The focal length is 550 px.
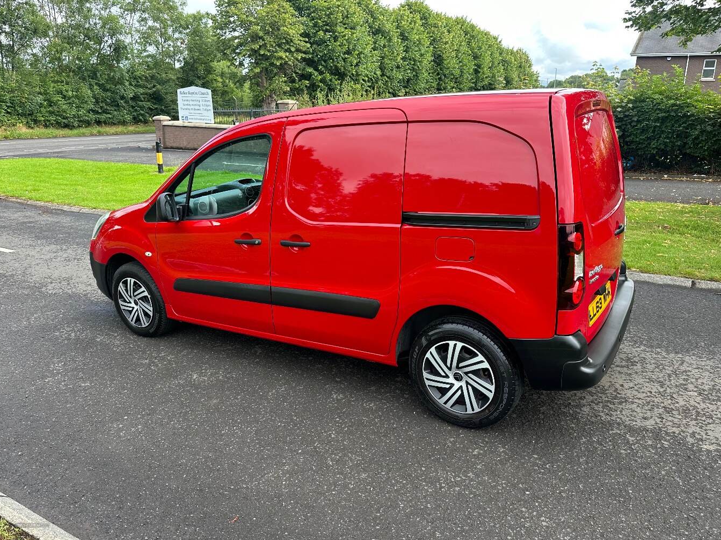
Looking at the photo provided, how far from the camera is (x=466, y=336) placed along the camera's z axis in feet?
10.1

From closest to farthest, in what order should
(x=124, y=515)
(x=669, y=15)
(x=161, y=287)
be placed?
(x=124, y=515) < (x=161, y=287) < (x=669, y=15)

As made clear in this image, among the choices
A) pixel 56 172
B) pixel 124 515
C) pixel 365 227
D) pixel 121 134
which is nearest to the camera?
pixel 124 515

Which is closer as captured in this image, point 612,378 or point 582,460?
point 582,460

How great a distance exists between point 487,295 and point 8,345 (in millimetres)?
3980

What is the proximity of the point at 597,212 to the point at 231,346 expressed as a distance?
297 centimetres

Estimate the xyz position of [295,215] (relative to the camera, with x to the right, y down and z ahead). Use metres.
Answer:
(-0.42, -0.35, 3.59)

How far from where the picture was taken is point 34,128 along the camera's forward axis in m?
36.7

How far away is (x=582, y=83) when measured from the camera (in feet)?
53.3

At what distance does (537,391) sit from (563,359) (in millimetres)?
904

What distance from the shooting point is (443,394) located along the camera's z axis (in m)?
3.33

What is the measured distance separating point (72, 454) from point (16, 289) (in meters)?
3.73

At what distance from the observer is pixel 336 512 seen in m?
2.62

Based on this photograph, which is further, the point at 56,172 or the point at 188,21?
the point at 188,21

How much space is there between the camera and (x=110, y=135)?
36.5 meters

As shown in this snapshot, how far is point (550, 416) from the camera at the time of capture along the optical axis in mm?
3363

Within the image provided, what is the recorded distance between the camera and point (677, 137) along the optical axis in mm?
14633

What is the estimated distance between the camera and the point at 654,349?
429cm

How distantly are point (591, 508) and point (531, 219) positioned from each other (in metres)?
1.41

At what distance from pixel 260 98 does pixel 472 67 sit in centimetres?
2973

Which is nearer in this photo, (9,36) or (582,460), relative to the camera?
(582,460)

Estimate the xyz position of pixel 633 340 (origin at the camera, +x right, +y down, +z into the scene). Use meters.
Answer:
(2.22, 0.57, 4.48)

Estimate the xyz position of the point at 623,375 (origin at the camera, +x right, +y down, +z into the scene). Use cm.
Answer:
(187, 75, 390)
